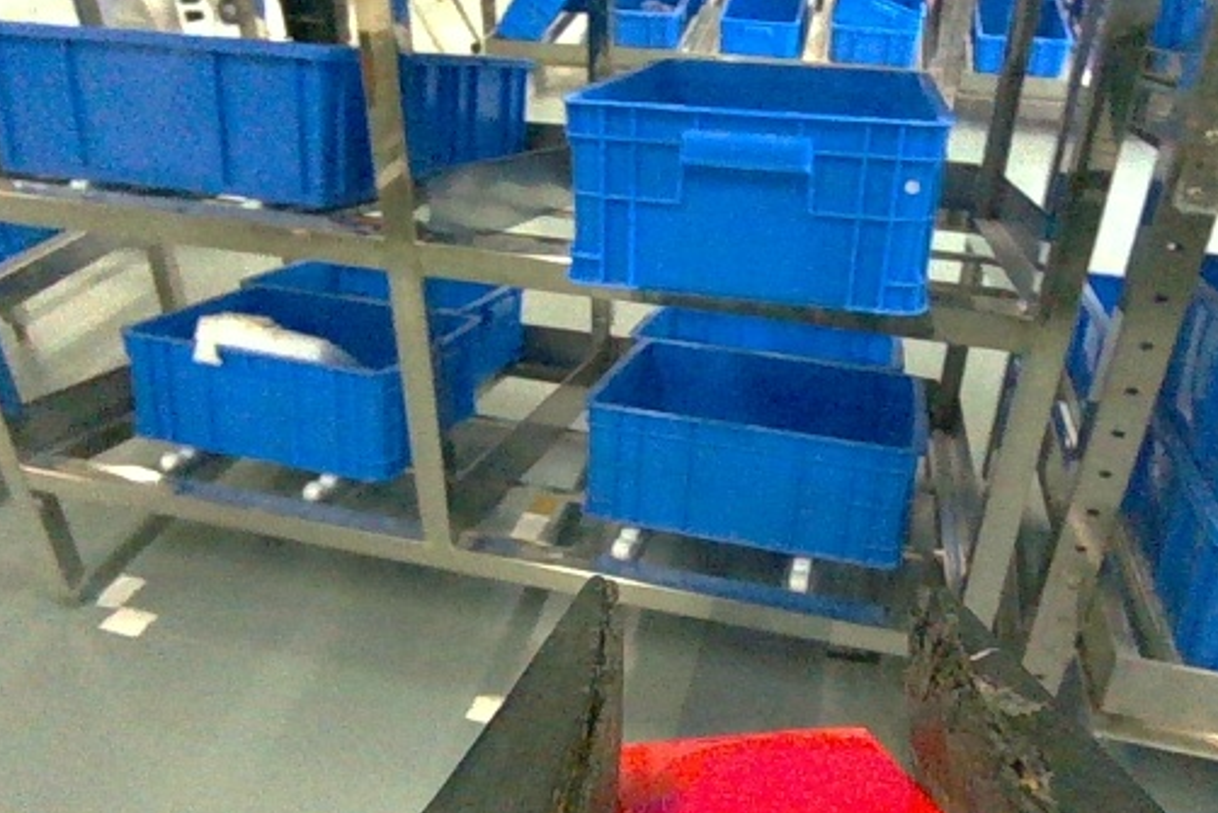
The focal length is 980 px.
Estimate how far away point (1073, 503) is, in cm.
102.3
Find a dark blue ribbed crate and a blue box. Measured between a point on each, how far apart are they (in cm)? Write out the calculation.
Dark blue ribbed crate: pixel (491, 304), depth ≈ 167.7 cm
Blue box: pixel (809, 166), depth ≈ 77.0 cm
Offset across the image ≈ 41.0 cm
Depth offset = 167.7 − 77.0 = 90.7 cm
Straight-line distance = √(offset across the image² + depth offset²) = √(41.0² + 90.7²) = 99.5 cm
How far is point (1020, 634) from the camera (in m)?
1.18
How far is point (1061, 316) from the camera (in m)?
0.89
